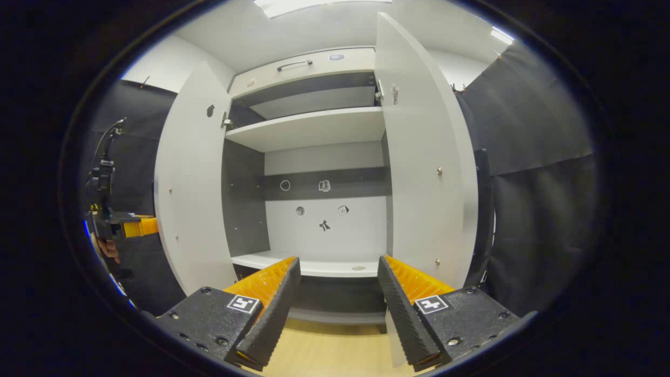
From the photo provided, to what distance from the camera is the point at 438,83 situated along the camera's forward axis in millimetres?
105

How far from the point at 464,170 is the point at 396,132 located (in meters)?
0.216

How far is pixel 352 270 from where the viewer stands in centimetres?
40.4

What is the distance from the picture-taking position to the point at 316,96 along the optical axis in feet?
1.722

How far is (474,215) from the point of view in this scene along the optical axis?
9.7cm

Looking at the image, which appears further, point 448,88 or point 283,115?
point 283,115

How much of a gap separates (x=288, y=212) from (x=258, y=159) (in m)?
0.285

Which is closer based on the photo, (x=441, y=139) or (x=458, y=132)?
(x=458, y=132)

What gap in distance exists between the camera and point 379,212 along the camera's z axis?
642 millimetres

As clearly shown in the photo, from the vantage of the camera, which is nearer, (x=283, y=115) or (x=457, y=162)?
(x=457, y=162)

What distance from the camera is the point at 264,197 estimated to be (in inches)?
27.98

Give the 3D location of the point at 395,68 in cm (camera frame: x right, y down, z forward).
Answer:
(9.5, -22.0, 20.0)

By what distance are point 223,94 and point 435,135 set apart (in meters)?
0.665

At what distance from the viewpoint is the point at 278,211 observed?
709 mm

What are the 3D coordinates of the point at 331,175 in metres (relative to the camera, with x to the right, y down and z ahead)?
(-0.013, -0.057, 0.676)

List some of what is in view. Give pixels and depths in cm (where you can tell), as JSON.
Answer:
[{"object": "shoe cabinet", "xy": [321, 220], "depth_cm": 68.1}, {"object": "wooden floor", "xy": [337, 355]}, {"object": "shelf", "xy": [310, 128], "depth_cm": 47.8}]

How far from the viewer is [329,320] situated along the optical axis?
0.406 metres

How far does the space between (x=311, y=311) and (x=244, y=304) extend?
56.6 centimetres
